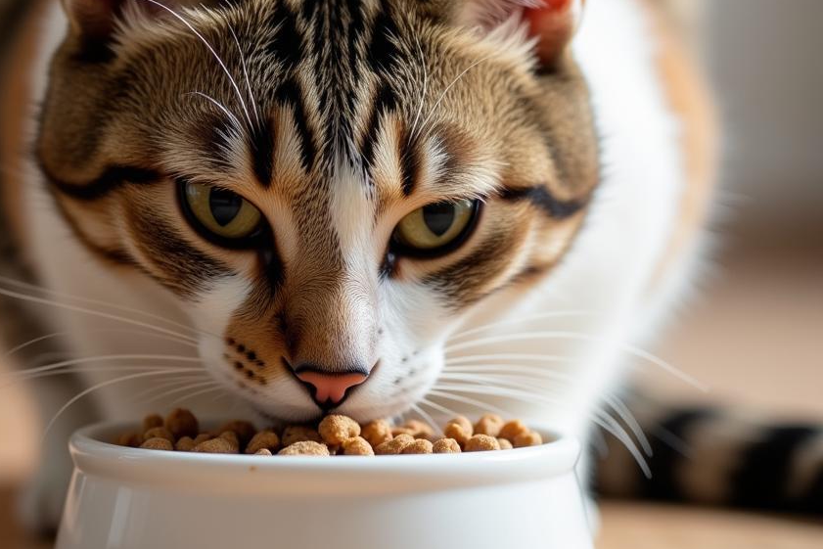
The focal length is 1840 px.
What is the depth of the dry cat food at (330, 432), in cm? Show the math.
Edges: (126, 432), (541, 438)
True size: about 10.2 cm
Apparent size = sqrt((541 - 126)^2 + (438 - 432)^2) = 415 px
Distance from the camera = focal length * true size / apparent size = 1840 * 10.2 / 415 = 45.2 cm
